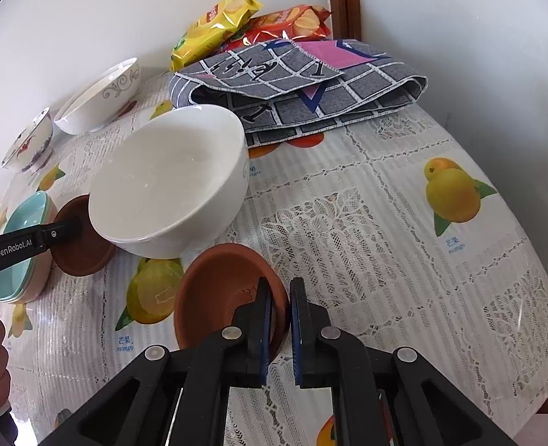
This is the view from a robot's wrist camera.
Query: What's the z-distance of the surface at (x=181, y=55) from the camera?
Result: about 32 cm
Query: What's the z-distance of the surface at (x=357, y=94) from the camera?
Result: about 20 cm
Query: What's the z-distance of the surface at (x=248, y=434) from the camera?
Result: about 10 cm
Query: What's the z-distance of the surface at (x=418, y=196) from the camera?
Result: about 17 cm
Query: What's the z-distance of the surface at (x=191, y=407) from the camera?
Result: about 4 cm
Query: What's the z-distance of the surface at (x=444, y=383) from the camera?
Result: about 5 cm
